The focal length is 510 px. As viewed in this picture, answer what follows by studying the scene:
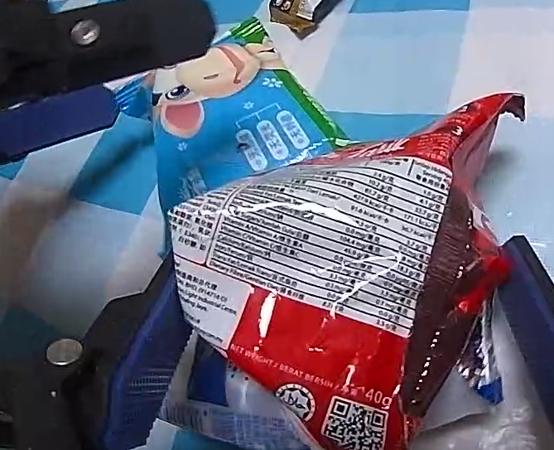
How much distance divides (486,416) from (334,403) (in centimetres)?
5.0

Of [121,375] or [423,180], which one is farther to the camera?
[423,180]

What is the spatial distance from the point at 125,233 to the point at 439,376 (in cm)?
14.2

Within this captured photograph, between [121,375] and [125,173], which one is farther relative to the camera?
[125,173]

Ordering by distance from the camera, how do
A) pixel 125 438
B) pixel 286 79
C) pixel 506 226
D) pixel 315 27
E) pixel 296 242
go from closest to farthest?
pixel 125 438
pixel 296 242
pixel 506 226
pixel 286 79
pixel 315 27

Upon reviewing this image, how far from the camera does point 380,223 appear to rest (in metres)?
0.097

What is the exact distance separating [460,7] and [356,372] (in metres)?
0.162

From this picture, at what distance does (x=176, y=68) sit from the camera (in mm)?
188

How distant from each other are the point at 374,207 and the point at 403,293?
1.8 centimetres

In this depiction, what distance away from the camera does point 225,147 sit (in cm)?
16.1

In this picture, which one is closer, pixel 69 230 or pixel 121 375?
pixel 121 375

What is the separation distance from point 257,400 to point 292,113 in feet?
0.298

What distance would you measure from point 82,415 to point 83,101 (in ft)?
0.496

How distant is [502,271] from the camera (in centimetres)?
10.4

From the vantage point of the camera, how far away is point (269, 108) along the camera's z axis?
0.166 m

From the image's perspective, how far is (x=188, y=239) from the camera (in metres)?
0.105

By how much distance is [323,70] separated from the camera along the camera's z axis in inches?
7.91

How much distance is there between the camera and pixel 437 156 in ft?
0.341

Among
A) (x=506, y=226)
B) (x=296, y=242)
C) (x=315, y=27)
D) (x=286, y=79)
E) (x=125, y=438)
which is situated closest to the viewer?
(x=125, y=438)

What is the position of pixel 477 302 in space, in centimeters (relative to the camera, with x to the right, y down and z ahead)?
(4.2, 1.8, 10.2)

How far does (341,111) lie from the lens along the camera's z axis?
0.186m

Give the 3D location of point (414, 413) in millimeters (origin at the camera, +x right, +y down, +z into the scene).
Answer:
(25, 38, 93)

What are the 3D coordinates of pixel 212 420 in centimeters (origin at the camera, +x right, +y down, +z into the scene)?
(-1.7, 5.0, 12.3)
